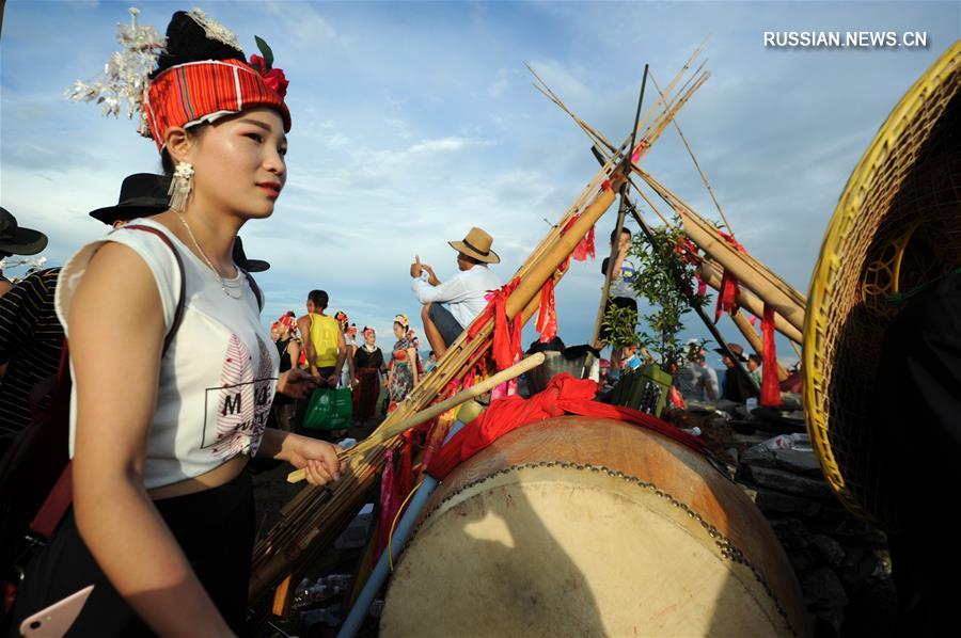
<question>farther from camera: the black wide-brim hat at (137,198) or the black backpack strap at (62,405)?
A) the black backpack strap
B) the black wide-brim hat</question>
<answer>B</answer>
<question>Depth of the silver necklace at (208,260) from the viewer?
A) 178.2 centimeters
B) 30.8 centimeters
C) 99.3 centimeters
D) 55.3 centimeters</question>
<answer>C</answer>
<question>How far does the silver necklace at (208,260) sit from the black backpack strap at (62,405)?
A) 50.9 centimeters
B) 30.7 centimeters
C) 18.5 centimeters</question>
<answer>B</answer>
